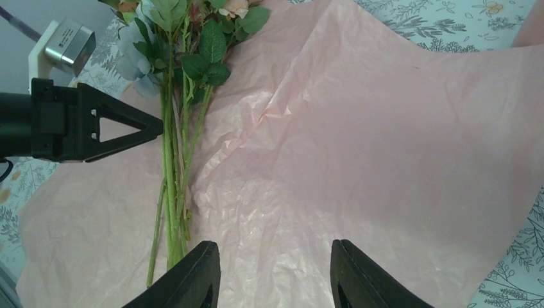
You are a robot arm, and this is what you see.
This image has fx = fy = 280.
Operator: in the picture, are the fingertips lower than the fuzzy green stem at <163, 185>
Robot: Yes.
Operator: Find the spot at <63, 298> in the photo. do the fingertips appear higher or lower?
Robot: Higher.
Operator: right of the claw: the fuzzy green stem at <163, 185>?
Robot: No.
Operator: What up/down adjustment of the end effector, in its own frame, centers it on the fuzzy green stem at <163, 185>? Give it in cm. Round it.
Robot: Down 11 centimetres.
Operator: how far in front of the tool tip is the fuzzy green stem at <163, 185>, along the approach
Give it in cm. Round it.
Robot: 22 centimetres.
